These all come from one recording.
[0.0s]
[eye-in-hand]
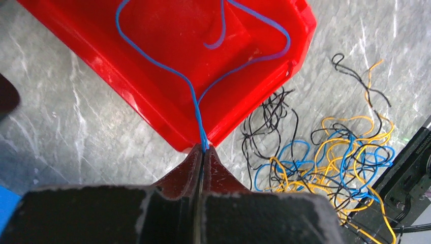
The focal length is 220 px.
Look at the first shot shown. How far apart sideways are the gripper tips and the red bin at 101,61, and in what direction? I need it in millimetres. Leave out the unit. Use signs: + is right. -53
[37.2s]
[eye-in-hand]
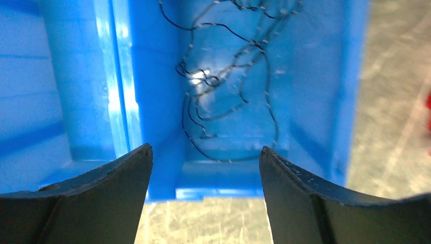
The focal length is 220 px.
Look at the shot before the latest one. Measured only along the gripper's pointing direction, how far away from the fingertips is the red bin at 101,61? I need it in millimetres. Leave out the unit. 15
